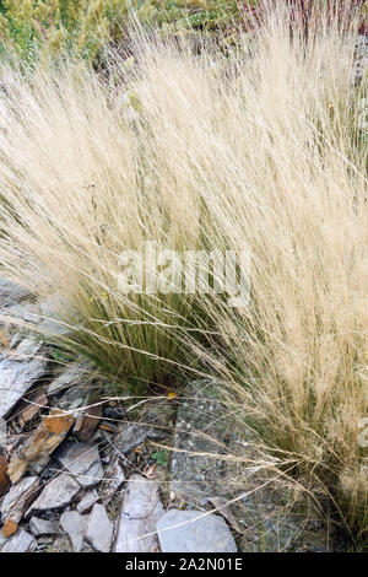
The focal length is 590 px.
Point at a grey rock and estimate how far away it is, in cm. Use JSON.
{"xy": [194, 533], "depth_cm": 115.7}
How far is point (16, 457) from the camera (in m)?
1.393
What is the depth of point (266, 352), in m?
1.211
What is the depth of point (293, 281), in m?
1.205
